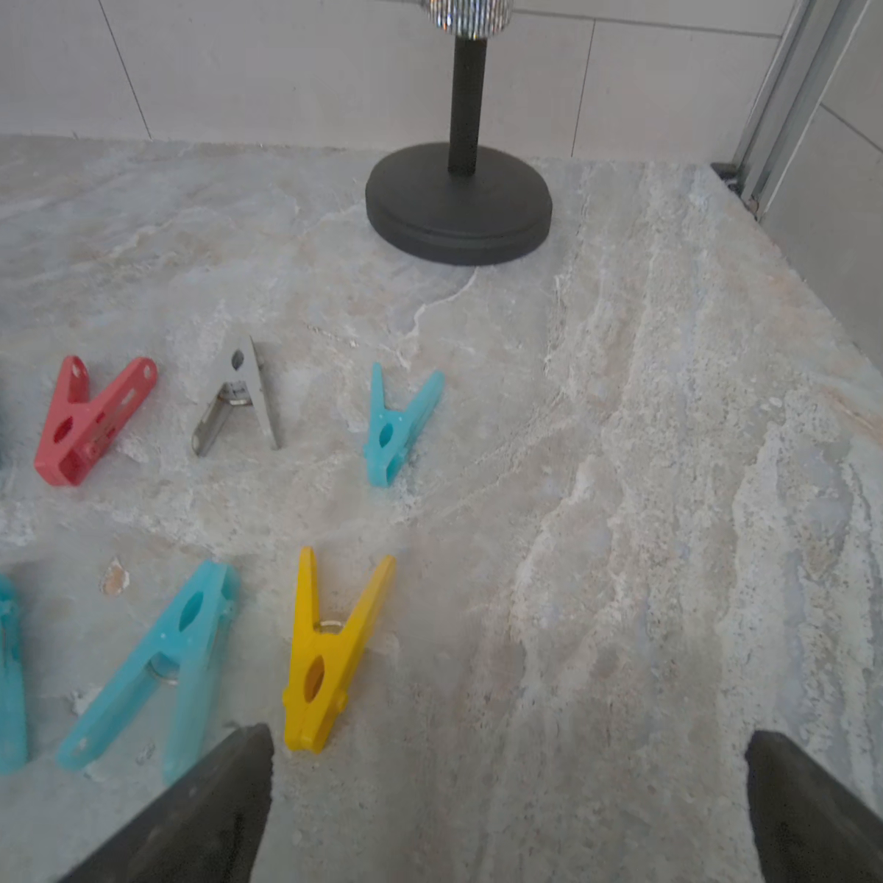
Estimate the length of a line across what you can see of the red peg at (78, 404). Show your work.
Physical size ≈ 2.7 cm
Edges: (55, 388), (116, 433)
Size in pixels = √((116 − 55)² + (433 − 388)²) = 76 px
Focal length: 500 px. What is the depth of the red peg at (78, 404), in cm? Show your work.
Depth = focal length × physical size ÷ size in pixels = 500 × 2.7 ÷ 76 = 17.8 cm
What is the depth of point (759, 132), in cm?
39.7
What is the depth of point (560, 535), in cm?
18.2
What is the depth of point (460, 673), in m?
0.151
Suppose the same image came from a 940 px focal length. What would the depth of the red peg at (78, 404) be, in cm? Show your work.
Depth = focal length × physical size ÷ size in pixels = 940 × 2.7 ÷ 76 = 33.4 cm
